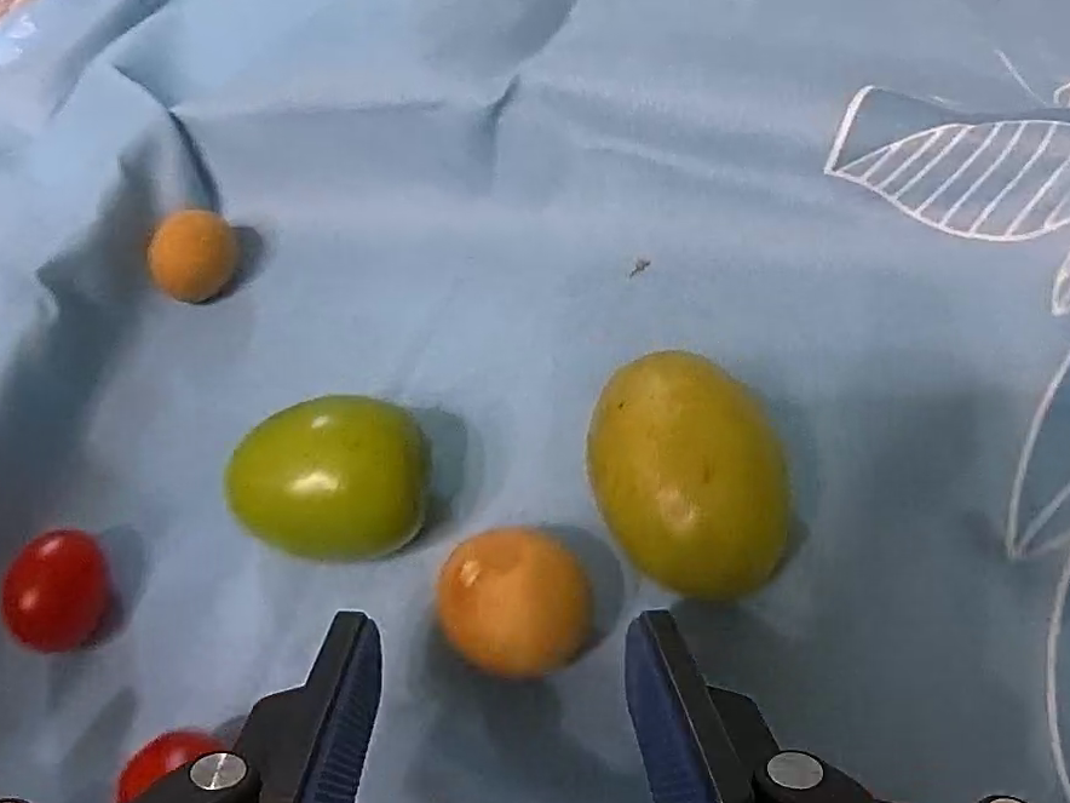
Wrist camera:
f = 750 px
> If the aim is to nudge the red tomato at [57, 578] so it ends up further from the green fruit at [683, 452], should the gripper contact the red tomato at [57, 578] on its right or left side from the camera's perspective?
Right.
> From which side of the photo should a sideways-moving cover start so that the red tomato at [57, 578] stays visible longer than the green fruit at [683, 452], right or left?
Right.
